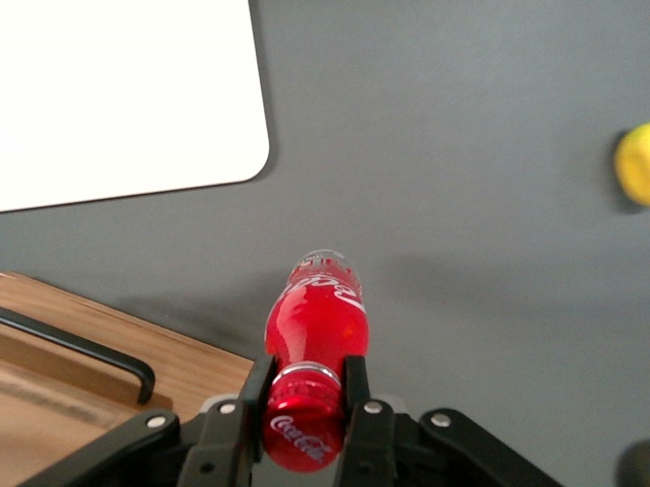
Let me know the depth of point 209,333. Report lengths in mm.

462 mm

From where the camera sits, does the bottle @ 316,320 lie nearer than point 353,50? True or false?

true

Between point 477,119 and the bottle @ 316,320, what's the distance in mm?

336 mm

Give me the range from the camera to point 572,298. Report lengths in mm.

448 mm

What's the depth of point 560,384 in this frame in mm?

469 mm

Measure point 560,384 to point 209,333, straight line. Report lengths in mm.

425 mm

